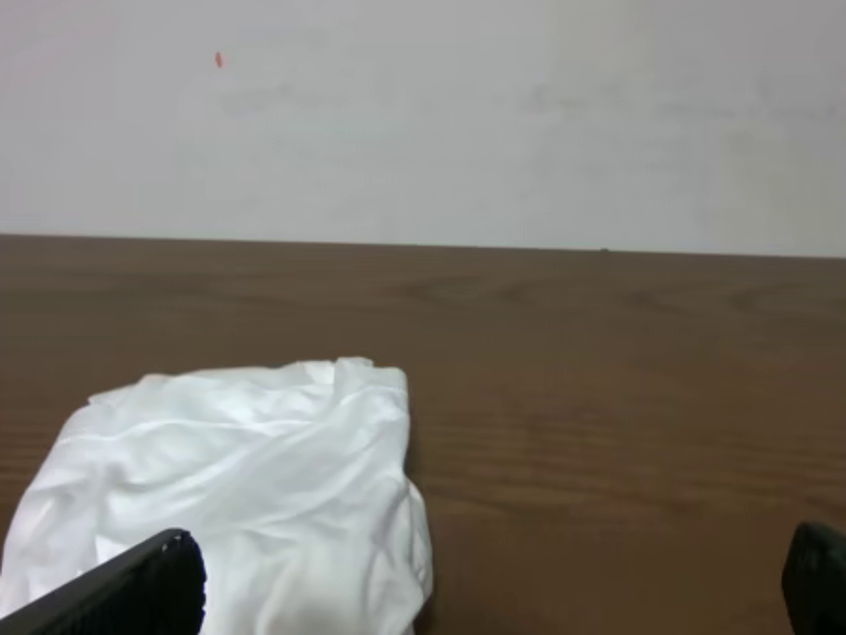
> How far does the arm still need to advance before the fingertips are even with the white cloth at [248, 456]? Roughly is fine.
Roughly 16cm.
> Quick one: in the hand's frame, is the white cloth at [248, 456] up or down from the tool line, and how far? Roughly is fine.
Down by 10cm.
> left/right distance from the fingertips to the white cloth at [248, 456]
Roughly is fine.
Left by 11cm.
